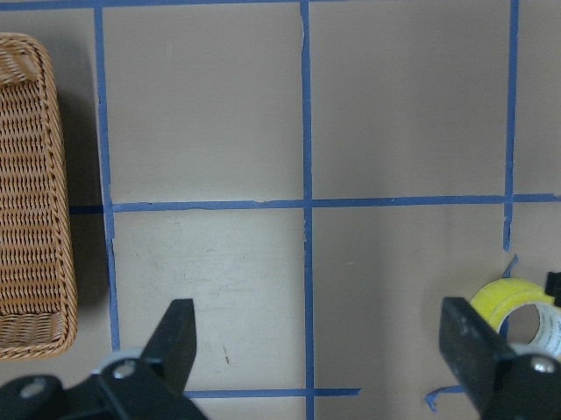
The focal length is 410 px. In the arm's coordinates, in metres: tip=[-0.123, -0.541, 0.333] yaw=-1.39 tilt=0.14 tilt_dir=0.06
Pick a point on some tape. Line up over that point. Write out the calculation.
Tape: at (505, 295)
Where the gripper would land: (299, 223)
Offset right in the image ≈ 0.228 m
Offset up in the image ≈ -0.080 m
Image right, in the arm's axes = (cos(yaw), sin(yaw)) = (cos(-1.39), sin(-1.39)) = (0.180, -0.984)
Image up, in the arm's axes = (-sin(yaw), cos(yaw)) = (0.984, 0.180)
Move = offset right × image right + offset up × image up = 0.228 × (0.180, -0.984) + (-0.080) × (0.984, 0.180) = (-0.038, -0.239) m
Goal = tip + move = (-0.123, -0.541) + (-0.038, -0.239) = (-0.161, -0.780) m
Length of the move = √((-0.038)² + (-0.239)²) = 0.242 m
Lined up already (within 0.02 m)? 0.242 ≥ 0.02, so no
